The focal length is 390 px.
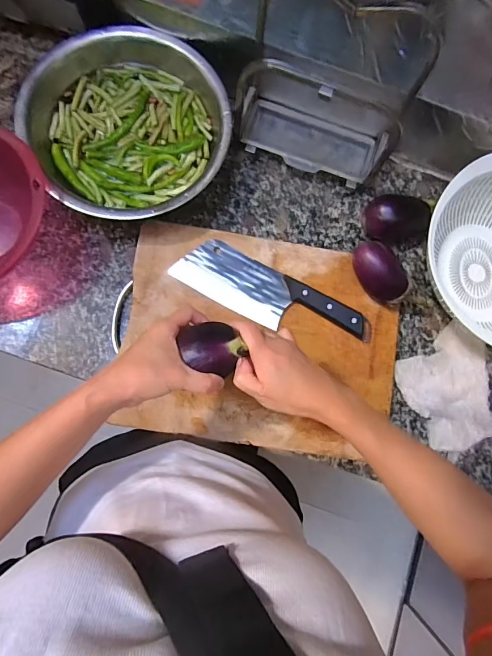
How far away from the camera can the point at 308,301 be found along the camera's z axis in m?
0.545

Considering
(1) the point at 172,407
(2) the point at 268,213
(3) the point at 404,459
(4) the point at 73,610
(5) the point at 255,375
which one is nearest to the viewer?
(4) the point at 73,610

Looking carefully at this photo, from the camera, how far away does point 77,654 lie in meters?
0.172

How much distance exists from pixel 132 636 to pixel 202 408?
34.2cm

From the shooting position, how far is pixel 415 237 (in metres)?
0.609

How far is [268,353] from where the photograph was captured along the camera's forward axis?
372 millimetres

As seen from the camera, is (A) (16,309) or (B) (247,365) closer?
(B) (247,365)

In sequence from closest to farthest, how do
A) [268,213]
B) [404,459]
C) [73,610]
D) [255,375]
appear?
[73,610] < [404,459] < [255,375] < [268,213]

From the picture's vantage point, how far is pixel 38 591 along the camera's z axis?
20.1 centimetres

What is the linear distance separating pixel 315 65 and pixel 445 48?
0.189 meters

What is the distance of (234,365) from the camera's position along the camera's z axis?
1.260 ft

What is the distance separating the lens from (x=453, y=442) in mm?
558

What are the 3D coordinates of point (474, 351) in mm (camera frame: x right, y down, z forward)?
(338, 35, 569)

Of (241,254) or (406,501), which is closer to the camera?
(406,501)

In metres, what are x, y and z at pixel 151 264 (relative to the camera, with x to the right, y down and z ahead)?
(-0.137, -0.091, 0.554)

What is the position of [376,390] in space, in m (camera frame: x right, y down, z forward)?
(0.185, 0.088, 0.549)

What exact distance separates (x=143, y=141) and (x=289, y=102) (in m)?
0.239

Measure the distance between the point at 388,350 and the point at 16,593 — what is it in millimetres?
496

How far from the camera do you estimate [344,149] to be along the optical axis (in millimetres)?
598

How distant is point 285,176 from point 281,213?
0.061 meters

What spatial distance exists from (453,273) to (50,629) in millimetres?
622

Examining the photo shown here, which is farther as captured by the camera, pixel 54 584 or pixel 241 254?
pixel 241 254

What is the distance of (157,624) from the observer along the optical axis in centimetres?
20.1
